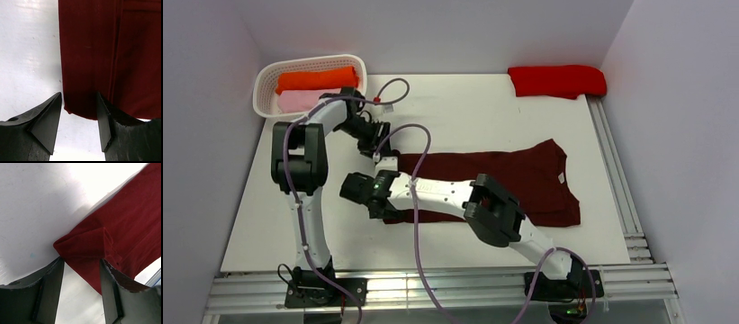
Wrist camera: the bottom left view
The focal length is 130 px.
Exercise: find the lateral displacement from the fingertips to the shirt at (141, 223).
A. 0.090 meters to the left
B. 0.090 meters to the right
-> B
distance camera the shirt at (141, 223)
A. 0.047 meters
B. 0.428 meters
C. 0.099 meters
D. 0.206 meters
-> D
